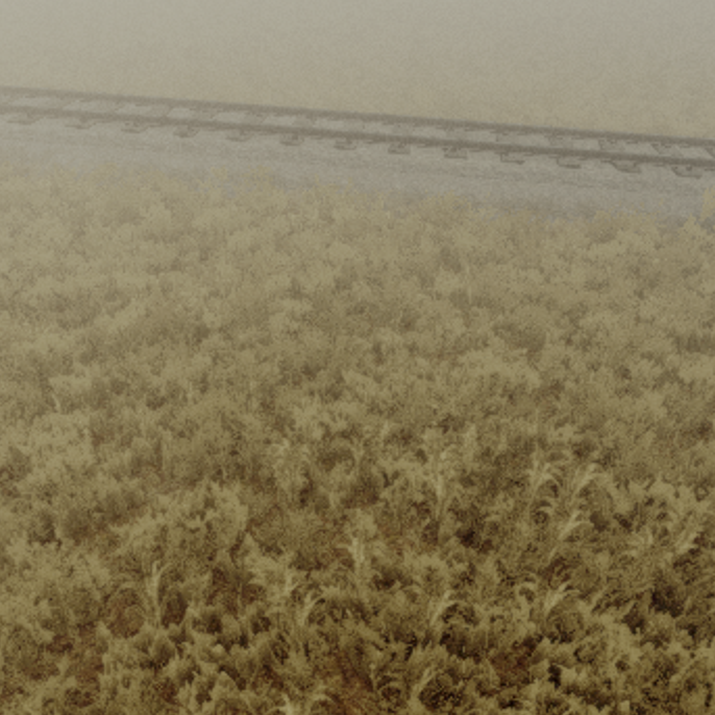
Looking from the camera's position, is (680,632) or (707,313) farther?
(707,313)

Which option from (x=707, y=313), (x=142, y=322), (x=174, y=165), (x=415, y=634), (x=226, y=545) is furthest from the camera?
(x=174, y=165)

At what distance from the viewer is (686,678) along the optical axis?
4527 millimetres

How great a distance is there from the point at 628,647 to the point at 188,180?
11.0 m

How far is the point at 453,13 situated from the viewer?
33218mm

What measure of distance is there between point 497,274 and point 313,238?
288 cm

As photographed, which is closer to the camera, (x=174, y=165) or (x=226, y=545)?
(x=226, y=545)

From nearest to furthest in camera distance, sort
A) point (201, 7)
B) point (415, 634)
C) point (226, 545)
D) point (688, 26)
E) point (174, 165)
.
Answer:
point (415, 634), point (226, 545), point (174, 165), point (201, 7), point (688, 26)

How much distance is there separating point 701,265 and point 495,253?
329 cm

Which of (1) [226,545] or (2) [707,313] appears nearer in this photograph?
(1) [226,545]

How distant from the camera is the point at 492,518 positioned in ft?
18.2

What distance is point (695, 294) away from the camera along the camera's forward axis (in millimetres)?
9828

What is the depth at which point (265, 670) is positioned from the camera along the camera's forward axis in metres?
4.70

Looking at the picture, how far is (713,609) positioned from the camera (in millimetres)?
4812

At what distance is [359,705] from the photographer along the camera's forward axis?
4518mm

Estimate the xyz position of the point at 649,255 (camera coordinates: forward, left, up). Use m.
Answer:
(11.36, -4.62, 1.51)

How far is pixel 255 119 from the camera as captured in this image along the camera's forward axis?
15.2 metres

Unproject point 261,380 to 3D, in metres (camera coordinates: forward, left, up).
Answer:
(7.45, 1.08, -0.30)

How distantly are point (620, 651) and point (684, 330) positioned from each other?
18.5ft

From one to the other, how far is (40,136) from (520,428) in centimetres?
1171

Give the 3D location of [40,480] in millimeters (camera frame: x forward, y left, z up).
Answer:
(5638, 2805, -1097)

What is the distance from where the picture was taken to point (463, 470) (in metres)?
6.56

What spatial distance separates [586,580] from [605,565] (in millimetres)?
231
